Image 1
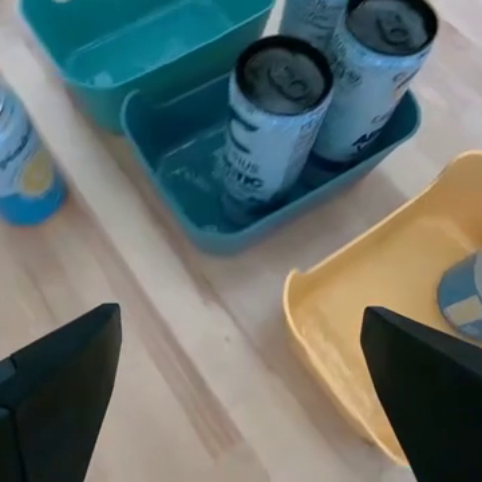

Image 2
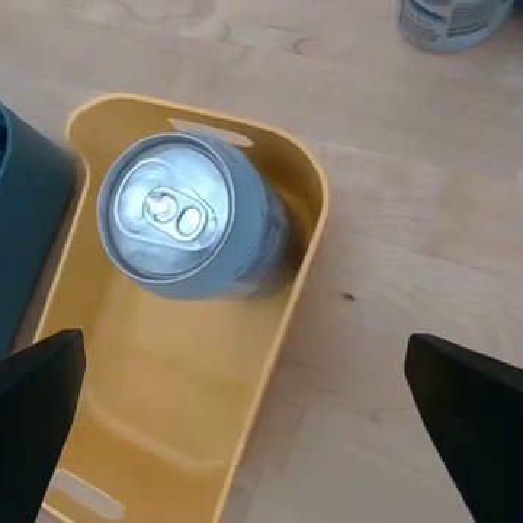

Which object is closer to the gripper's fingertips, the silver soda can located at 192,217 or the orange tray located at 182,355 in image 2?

silver soda can

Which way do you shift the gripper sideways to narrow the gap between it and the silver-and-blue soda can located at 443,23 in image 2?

right

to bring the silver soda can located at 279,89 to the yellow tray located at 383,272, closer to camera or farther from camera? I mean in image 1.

farther

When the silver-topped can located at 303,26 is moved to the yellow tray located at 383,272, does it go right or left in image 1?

right

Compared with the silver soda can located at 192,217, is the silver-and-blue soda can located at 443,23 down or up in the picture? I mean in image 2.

up

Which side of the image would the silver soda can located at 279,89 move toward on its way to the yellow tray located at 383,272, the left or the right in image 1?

right

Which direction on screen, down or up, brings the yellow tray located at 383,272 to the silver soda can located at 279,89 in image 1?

up

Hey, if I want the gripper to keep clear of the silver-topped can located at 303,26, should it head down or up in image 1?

down

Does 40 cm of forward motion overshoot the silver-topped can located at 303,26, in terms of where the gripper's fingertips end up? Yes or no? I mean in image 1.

Yes

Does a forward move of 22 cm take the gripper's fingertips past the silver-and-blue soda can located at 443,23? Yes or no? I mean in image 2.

Yes

